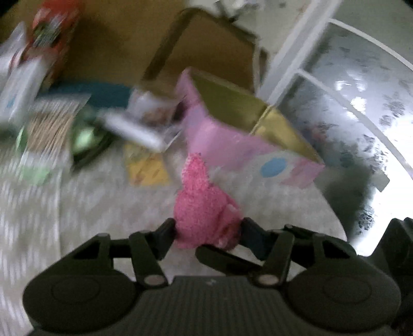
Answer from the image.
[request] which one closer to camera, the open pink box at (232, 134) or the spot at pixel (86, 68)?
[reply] The open pink box at (232, 134).
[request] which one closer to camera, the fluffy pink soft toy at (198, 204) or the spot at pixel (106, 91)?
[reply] The fluffy pink soft toy at (198, 204).
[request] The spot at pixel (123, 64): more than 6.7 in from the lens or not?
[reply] Yes.
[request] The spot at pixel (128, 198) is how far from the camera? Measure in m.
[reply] About 0.175 m.
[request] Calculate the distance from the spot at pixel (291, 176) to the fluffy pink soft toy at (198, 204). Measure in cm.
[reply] About 26.5 cm.
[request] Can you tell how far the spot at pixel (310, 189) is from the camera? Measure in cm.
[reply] About 40.3 cm.
